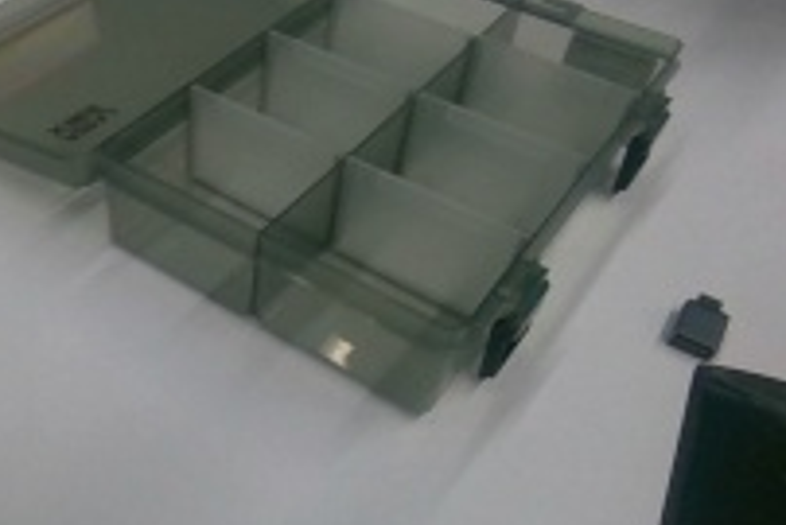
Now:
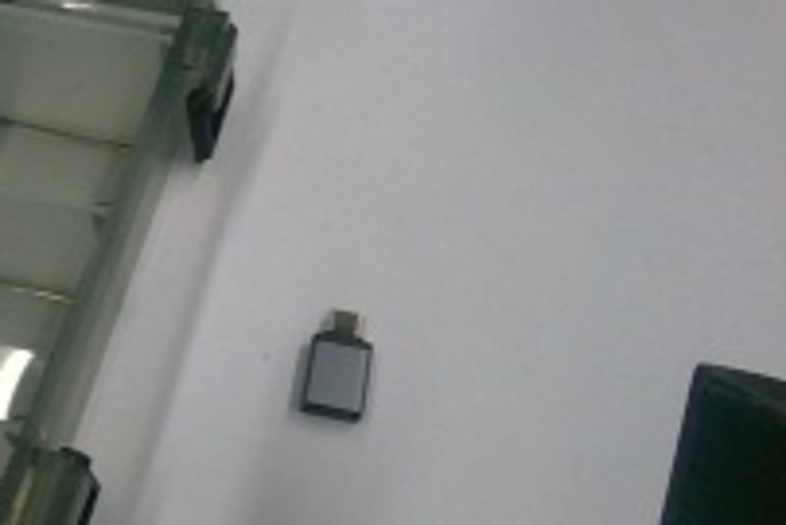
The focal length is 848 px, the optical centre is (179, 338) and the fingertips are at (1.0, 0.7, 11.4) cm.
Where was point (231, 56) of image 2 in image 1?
[663, 127]
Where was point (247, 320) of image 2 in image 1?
[633, 289]
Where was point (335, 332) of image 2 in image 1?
[703, 303]
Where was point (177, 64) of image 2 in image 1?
[633, 115]
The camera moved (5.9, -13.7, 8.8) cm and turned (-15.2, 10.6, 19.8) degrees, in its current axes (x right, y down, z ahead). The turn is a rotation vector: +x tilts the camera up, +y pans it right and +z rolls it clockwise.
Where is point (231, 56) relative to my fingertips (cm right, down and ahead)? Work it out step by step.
In image 1: (663, 127)
Lens distortion: small
With the camera's turn undone = (663, 127) rotated by (15.2, -10.6, -19.8) degrees = (382, -243)
Shift in y = -243 - 56 = -299 px
Pixels from centre = -243 - 338 = -581 px
Depth = (focal length × move down - pixels from centre × move ahead) / shift = (848 × (-13.7) - (-581) × 8.8) / (-299) = (-11617.6 - (-5112.8)) / (-299) = -6504.8 / (-299) = 21.8 cm
Right of the camera = (x - centre x) × depth / focal length = (231 - 179) × 21.8 / 848 = 1.3 cm
Down from the camera = (y - centre y) × depth / focal length = (56 - 338) × 21.8 / 848 = -7.2 cm
Offset = (right, down, depth) - fingertips = (1.3, -7.2, 21.8) - (1.0, 0.7, 11.4) = (0.3, -7.9, 10.4) cm
Is that point where the fingertips would close? no
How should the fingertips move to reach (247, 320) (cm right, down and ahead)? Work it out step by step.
In image 1: (633, 289)
Lens distortion: small
With the camera's turn undone = (633, 289) rotated by (15.2, -10.6, -19.8) degrees = (394, -57)
Shift in y = -57 - 320 = -377 px
Pixels from centre = -57 - 338 = -395 px
Depth = (focal length × move down - pixels from centre × move ahead) / shift = (848 × (-13.7) - (-395) × 8.8) / (-377) = (-11617.6 - (-3476)) / (-377) = -8141.6 / (-377) = 21.6 cm
Right of the camera = (x - centre x) × depth / focal length = (247 - 179) × 21.6 / 848 = 1.7 cm
Down from the camera = (y - centre y) × depth / focal length = (320 - 338) × 21.6 / 848 = -0.5 cm
Offset = (right, down, depth) - fingertips = (1.7, -0.5, 21.6) - (1.0, 0.7, 11.4) = (0.7, -1.2, 10.2) cm
Is that point where the fingertips would close? no
